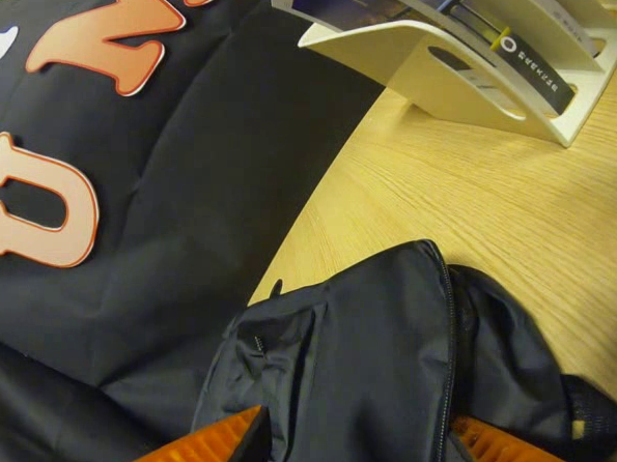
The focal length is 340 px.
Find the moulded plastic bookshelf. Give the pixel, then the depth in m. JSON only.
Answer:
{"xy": [499, 79], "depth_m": 0.160}

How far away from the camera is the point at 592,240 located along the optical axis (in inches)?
5.58

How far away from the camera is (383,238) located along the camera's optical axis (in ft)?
1.218

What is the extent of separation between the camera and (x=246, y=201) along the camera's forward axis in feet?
2.253

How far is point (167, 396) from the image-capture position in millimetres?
856

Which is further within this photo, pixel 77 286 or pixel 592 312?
pixel 77 286

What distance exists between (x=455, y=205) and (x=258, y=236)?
517 millimetres

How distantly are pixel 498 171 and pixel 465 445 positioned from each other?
0.242m

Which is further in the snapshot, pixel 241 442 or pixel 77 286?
pixel 77 286

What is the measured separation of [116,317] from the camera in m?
0.745

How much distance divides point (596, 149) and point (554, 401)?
0.192 meters

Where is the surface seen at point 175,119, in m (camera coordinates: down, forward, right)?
(-0.246, 0.563, -0.251)

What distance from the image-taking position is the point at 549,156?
0.198 meters

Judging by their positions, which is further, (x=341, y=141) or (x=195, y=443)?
(x=341, y=141)

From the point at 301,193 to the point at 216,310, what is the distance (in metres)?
0.401

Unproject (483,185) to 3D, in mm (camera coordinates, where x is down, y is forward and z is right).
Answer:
(-50, 256, 149)

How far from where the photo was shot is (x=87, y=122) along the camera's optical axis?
0.513m

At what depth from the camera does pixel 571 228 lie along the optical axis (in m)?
0.159

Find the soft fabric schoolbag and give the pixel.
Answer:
[364,400]
